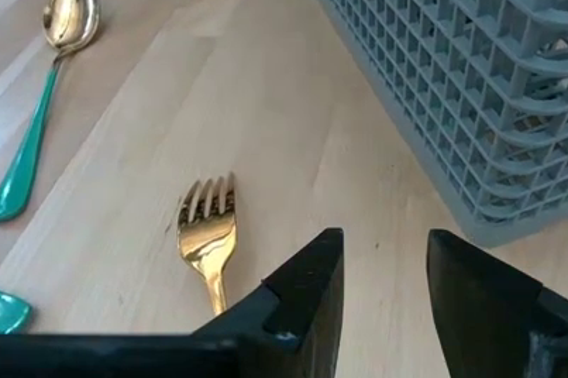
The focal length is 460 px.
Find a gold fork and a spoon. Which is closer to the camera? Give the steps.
Gold fork: at (207, 224), depth ≈ 20.5 cm
Spoon: at (72, 3), depth ≈ 31.9 cm
Comparison: 20.5 < 31.9
Answer: gold fork
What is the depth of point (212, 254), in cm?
19.7
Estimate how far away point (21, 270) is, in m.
0.217
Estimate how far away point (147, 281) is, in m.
0.210
